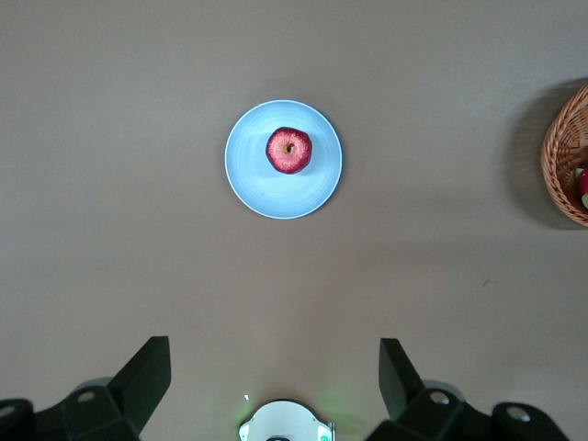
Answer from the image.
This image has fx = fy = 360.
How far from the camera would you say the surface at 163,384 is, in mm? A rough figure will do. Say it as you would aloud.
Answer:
one hundred forty-six millimetres
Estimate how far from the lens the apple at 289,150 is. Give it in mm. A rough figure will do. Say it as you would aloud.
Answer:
five hundred forty-seven millimetres
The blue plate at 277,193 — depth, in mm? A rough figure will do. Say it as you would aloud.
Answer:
six hundred thirty-three millimetres
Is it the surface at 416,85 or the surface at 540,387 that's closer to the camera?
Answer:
the surface at 416,85
